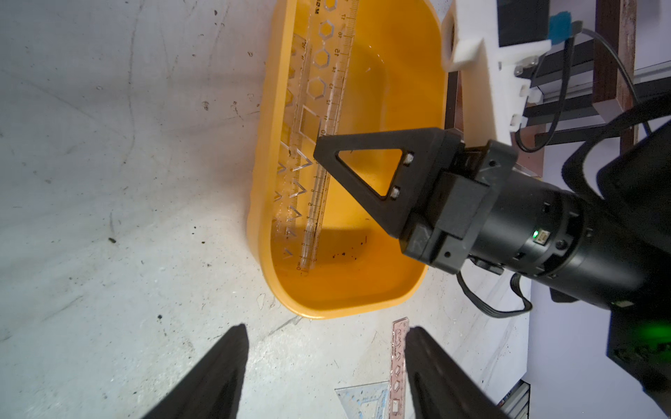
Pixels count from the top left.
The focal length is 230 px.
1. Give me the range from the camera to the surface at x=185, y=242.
about 0.159m
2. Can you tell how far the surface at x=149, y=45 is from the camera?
about 0.145m
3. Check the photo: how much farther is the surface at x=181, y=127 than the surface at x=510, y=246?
about 0.021m
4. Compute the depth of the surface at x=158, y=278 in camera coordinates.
about 0.151m
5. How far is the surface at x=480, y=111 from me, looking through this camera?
about 0.139m
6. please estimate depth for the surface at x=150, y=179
about 0.147m
